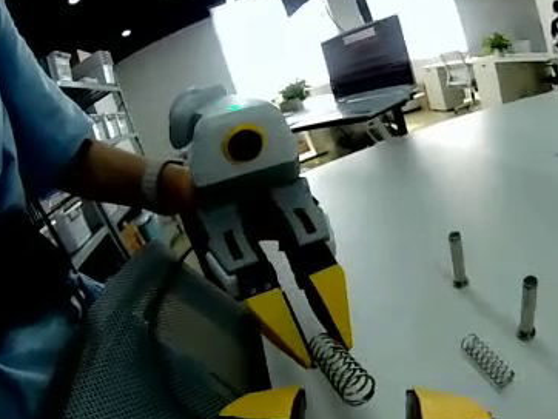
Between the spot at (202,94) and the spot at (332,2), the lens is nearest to the spot at (202,94).
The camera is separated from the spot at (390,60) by 892 mm.
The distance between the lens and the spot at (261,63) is 4152 mm.
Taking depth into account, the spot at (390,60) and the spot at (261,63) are 3647 mm apart.
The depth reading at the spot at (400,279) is 329 mm.
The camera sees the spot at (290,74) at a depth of 4170 mm.
